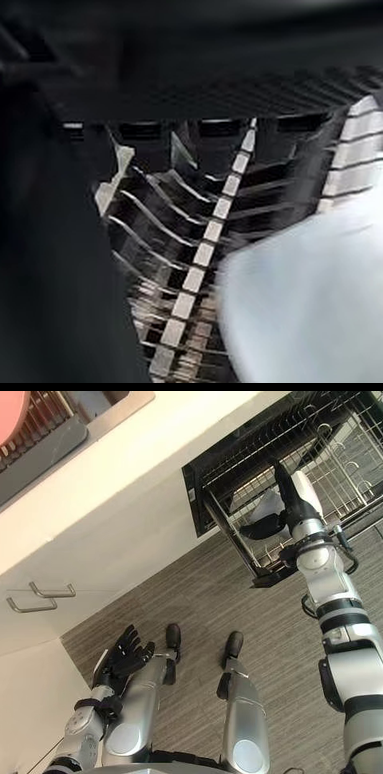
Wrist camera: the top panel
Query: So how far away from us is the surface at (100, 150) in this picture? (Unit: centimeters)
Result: 11.8 cm.
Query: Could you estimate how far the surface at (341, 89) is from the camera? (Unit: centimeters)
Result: 7.0 cm.
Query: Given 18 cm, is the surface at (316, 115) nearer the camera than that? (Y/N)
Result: Y.
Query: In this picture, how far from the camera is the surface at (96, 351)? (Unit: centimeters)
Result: 5.9 cm.
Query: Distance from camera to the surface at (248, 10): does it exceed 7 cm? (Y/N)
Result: N.
